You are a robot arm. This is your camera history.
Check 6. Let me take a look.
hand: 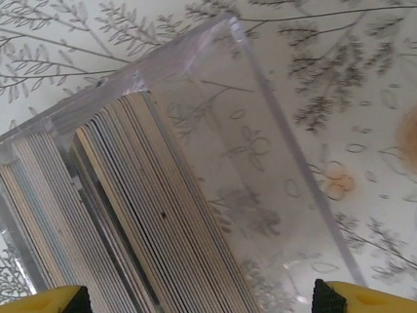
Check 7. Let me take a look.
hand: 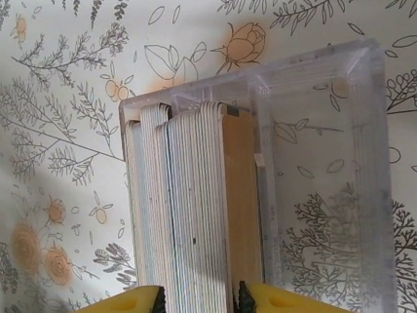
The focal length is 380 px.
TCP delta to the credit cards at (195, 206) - Left by 0.2 cm / up by 1.1 cm / forward by 2.7 cm.
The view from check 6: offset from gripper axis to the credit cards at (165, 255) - Left by 1.0 cm / up by 0.3 cm.
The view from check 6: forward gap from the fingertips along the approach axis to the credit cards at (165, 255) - 1.4 cm.
